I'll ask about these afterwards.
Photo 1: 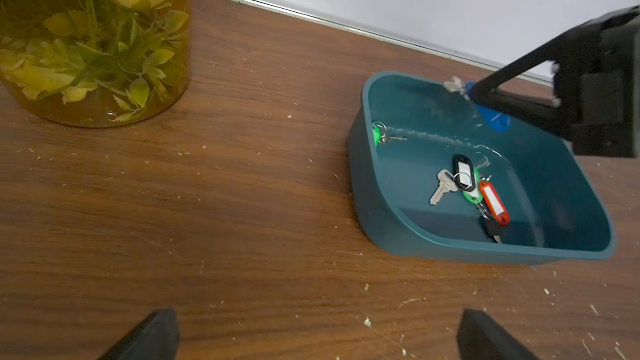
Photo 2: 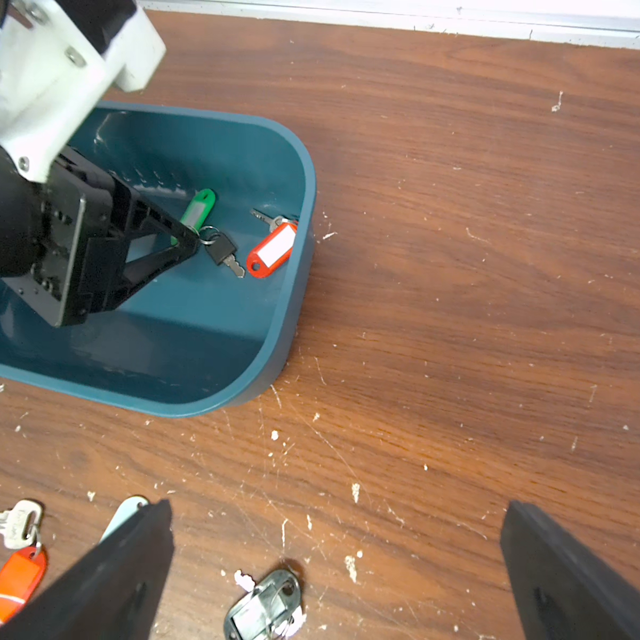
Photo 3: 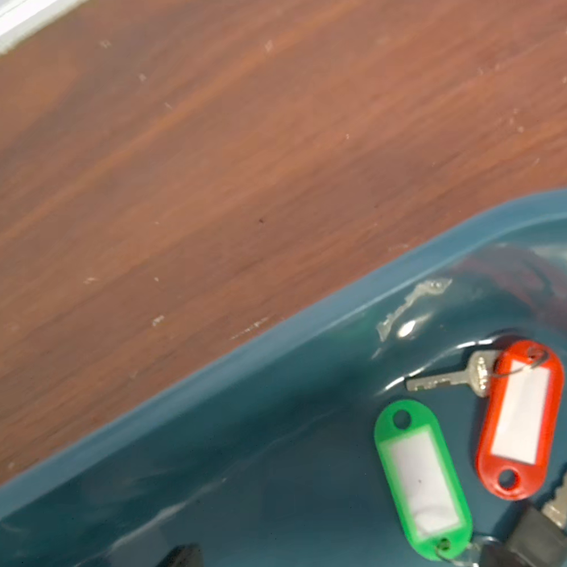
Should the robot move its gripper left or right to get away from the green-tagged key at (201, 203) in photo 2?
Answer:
right
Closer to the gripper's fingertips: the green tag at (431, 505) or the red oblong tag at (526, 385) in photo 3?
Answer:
the green tag
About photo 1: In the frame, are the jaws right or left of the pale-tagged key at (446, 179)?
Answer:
left
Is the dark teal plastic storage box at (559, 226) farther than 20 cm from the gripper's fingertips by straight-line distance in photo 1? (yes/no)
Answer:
yes
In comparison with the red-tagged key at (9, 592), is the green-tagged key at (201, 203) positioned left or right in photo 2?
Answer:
right
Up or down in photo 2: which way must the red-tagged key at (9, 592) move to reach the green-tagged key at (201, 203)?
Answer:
up
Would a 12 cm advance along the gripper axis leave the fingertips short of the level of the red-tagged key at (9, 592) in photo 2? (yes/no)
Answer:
no
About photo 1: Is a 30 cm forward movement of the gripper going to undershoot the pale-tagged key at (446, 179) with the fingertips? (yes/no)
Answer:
no
